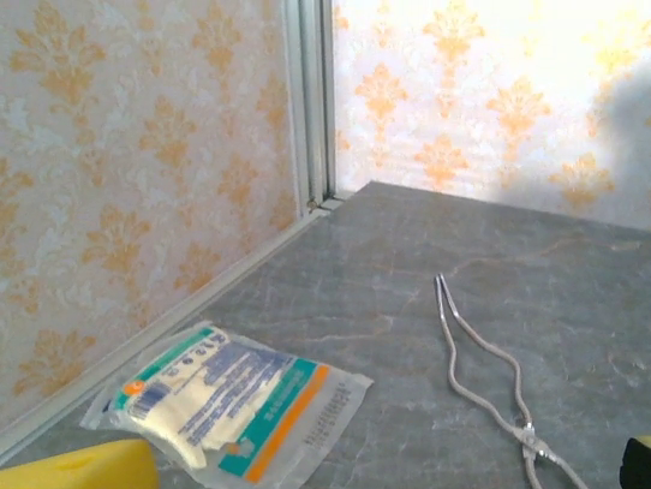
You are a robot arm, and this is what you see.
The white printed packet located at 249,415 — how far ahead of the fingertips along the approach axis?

126 mm in the pointing direction.

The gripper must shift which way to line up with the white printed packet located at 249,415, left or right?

Hmm, left.

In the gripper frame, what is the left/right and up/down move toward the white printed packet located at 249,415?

Shift 72 mm left and 97 mm down.

